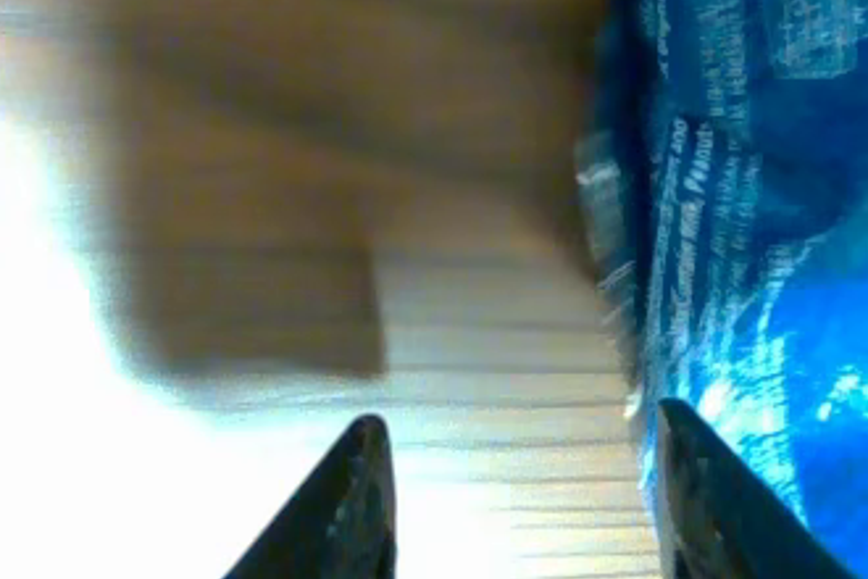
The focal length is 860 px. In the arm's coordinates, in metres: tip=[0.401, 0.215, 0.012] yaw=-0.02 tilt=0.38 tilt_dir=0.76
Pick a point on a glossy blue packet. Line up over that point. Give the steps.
Glossy blue packet: pixel (856, 151)
Spot straight below the gripper: (462, 409)
Error right in the image ≈ 0.047 m
Error up in the image ≈ 0.035 m
Image right, in the arm's axes = (cos(yaw), sin(yaw)) = (cos(-0.02), sin(-0.02)) = (1.000, -0.020)
Image up, in the arm's axes = (-sin(yaw), cos(yaw)) = (0.020, 1.000)
Move = error right × image right + error up × image up = 0.047 × (1.000, -0.020) + 0.035 × (0.020, 1.000) = (0.048, 0.034) m
New position = tip + move = (0.401, 0.215) + (0.048, 0.034) = (0.449, 0.249) m
Length of the move = √(0.048² + 0.034²) = 0.059 m
Lined up already (within 0.02 m)? 0.059 ≥ 0.02, so no
